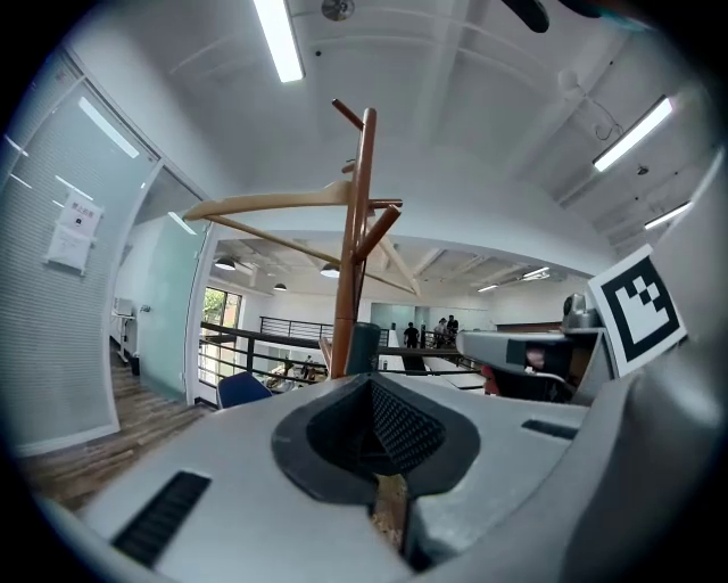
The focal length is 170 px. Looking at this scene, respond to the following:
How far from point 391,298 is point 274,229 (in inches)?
208.84

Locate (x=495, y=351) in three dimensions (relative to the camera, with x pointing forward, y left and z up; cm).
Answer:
(11.5, -10.5, -5.1)

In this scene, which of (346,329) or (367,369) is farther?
(346,329)

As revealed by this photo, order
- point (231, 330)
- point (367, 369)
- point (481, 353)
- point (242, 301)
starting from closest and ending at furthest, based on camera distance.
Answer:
point (481, 353) < point (367, 369) < point (231, 330) < point (242, 301)

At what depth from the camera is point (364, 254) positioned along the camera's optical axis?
22.8 centimetres

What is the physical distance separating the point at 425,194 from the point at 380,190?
1.893ft

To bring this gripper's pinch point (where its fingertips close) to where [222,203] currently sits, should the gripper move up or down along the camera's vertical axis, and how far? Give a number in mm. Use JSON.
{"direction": "up", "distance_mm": 162}

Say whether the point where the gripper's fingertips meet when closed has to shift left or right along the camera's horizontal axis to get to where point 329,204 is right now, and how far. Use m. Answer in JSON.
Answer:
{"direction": "left", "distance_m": 0.066}

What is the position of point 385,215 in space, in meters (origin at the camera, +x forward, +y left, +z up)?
(0.192, -0.023, 0.086)

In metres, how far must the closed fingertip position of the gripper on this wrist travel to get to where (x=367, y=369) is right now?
0.067

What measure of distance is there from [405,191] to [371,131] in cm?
188.8

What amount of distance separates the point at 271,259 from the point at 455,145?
17.871ft

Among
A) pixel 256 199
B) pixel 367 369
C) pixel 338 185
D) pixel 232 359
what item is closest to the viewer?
pixel 367 369

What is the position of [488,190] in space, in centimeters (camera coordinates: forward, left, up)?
(198.1, -178.3, 142.3)

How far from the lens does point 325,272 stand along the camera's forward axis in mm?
3285

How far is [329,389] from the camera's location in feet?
0.291

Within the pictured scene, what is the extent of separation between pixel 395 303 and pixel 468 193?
5006 millimetres

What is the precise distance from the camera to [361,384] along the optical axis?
3.81 inches

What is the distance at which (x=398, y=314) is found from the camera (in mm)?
6670

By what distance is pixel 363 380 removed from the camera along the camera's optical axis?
100mm

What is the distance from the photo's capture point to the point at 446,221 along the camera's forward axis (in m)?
1.879

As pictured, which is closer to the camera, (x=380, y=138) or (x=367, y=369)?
(x=367, y=369)

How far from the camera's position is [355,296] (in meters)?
0.235

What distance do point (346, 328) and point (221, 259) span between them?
182.51 inches

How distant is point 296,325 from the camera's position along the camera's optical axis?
21.074ft

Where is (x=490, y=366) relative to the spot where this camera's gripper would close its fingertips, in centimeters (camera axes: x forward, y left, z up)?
(1.1, -9.9, -1.3)

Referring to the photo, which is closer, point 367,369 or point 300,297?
point 367,369
